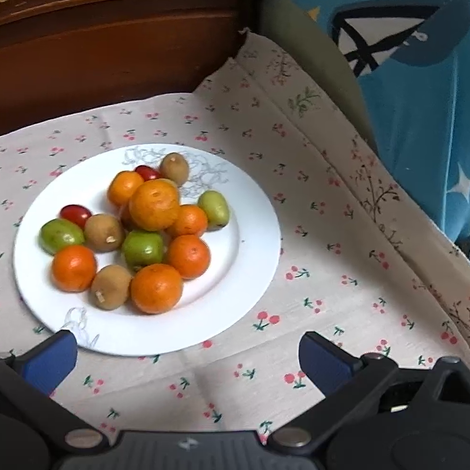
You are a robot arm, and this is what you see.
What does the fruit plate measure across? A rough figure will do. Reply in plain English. Looks like 20cm.
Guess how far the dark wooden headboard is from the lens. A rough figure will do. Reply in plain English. The camera is 34cm from the dark wooden headboard.
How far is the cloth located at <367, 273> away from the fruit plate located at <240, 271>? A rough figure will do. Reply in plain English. Close to 10cm.
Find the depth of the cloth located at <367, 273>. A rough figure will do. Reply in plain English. The cloth located at <367, 273> sits about 24cm away.
